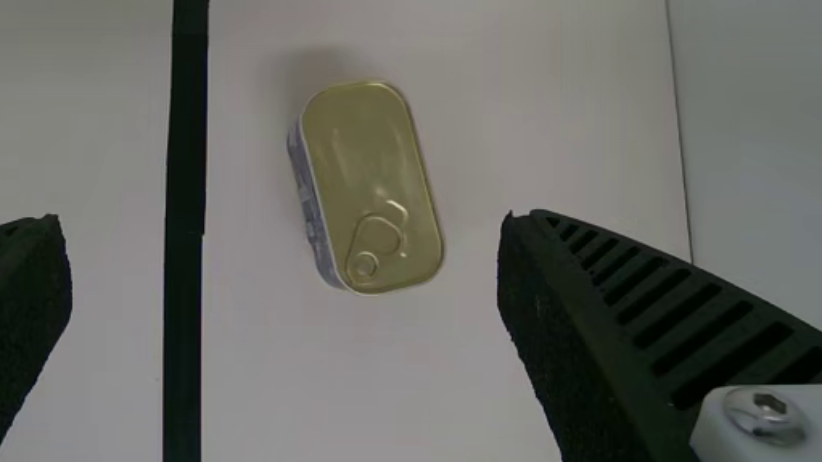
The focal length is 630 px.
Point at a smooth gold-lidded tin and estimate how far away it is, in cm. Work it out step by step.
Location: (365, 195)
Opposite edges: (336, 85), (388, 290)
Size in the image = √((388 - 336)² + (290 - 85)²) = 211 px
Physical size ≈ 9.9 cm
Distance from the camera = focal length × physical size / size in the image = 630 × 9.9 / 211 = 29.6 cm
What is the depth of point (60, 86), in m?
0.314
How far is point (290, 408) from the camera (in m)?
0.319
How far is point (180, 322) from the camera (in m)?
0.311
